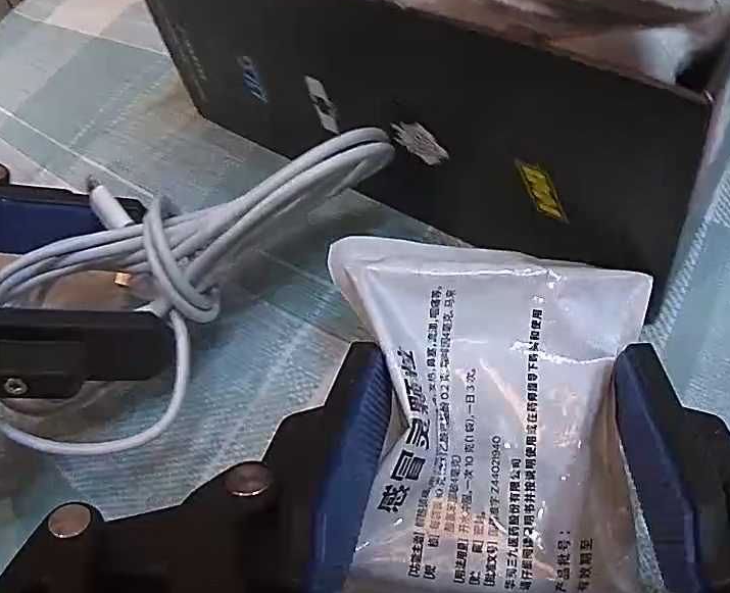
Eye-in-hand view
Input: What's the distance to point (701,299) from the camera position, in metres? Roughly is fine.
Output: 0.14
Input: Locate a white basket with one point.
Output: not visible
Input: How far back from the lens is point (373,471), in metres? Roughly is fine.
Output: 0.11
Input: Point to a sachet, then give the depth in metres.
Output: (503,400), 0.12 m
